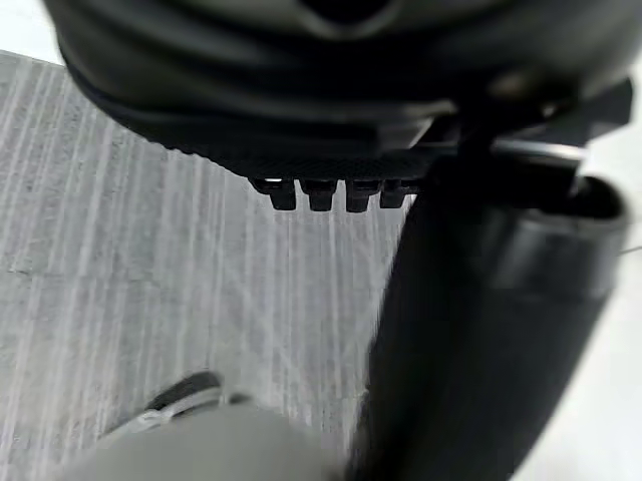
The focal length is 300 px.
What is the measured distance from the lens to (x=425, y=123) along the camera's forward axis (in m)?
0.048

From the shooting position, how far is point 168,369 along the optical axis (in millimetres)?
513

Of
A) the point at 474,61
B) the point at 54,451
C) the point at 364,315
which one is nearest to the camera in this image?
the point at 474,61

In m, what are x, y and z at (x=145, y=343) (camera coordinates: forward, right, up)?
(0.511, -0.326, -0.153)

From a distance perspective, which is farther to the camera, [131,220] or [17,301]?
[131,220]

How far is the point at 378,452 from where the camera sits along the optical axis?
6.6 cm

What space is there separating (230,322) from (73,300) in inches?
9.84

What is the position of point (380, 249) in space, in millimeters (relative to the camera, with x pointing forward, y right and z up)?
(802, 121, 14)

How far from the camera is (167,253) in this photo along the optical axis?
22.38 inches

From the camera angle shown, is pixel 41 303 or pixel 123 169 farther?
pixel 123 169

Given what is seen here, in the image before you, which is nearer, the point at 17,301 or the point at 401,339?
the point at 401,339

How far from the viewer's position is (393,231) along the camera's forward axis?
2.753 feet

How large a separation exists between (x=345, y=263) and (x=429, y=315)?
691mm

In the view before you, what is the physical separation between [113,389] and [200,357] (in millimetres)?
132

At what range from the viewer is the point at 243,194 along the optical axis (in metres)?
0.670

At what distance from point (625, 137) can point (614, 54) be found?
60.3 cm

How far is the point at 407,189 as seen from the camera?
0.119 meters

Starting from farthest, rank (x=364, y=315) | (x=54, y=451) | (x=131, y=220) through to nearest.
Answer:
1. (x=364, y=315)
2. (x=131, y=220)
3. (x=54, y=451)

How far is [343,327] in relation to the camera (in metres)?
0.689

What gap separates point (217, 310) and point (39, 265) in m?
0.285

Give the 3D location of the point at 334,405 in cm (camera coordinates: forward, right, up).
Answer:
(62.6, -0.3, -31.8)

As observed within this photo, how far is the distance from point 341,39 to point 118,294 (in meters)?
0.614

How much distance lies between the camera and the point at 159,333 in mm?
524
